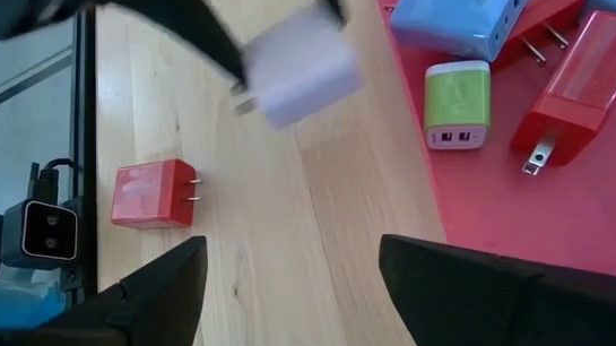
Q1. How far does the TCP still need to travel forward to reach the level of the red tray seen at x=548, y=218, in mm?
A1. approximately 76 millimetres

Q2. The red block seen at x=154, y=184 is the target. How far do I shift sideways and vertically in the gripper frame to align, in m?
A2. 0.091 metres left, 0.034 metres down

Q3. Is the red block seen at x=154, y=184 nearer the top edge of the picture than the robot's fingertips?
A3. yes

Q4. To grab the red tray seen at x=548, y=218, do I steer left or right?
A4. right

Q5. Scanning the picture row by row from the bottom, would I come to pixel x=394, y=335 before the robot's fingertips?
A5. yes

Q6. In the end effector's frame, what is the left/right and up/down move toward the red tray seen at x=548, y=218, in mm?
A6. 137 millimetres right, 24 millimetres down

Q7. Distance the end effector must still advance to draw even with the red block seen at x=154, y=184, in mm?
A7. approximately 155 millimetres

